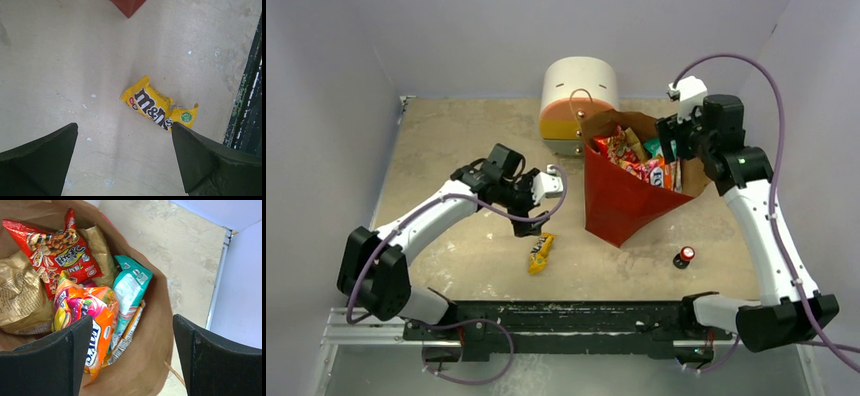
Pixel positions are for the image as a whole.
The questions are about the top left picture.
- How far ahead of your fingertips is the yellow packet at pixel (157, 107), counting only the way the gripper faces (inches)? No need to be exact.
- Still 2 in.
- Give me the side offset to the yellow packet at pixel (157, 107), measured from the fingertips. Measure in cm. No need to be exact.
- About 4 cm right, I think.
